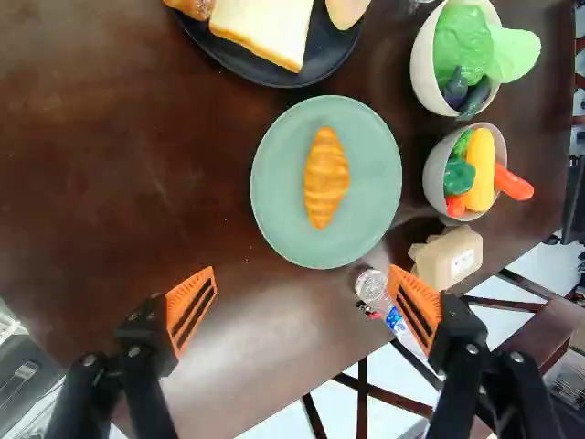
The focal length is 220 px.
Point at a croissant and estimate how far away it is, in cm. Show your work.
Location: (325, 177)
Edge pixels: (326, 127), (326, 225)
Span in the image = 225 - 127 = 98 px
True span ≈ 13.9 cm
Depth = focal length * true span / span in the image = 220 * 13.9 / 98 = 31.2 cm
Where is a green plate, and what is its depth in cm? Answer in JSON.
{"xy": [362, 219], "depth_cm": 38.7}
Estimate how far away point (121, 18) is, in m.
0.220
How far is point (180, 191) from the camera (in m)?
0.279
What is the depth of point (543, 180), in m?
0.582
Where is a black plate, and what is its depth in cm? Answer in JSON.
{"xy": [330, 45], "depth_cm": 29.5}
